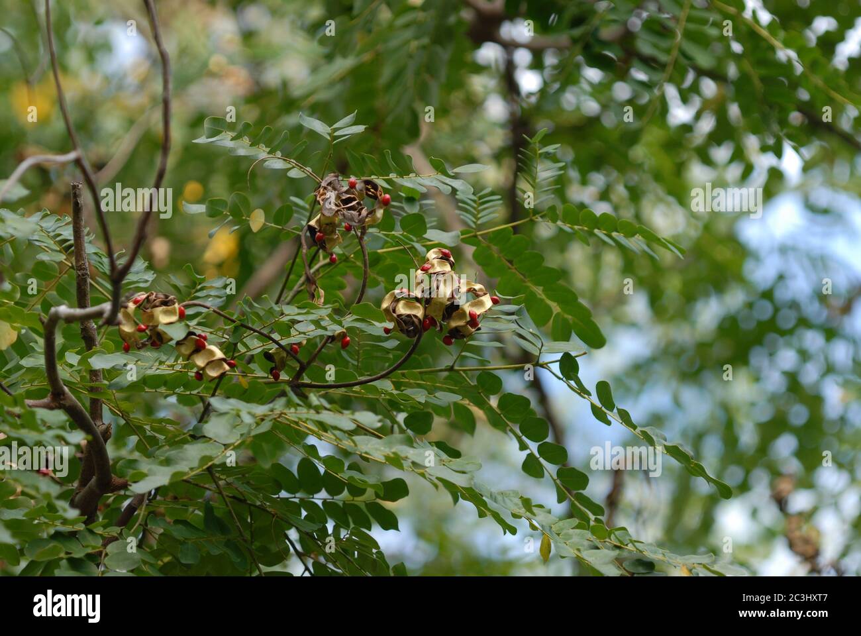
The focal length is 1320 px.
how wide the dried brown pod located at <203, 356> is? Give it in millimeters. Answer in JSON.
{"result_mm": 23}
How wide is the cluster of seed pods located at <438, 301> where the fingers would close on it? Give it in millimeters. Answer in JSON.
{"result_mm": 101}
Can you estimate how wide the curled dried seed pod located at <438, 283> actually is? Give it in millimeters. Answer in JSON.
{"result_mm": 36}
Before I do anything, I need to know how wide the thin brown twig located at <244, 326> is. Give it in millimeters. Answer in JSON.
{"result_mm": 5}
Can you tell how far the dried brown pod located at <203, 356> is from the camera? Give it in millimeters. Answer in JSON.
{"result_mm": 1155}
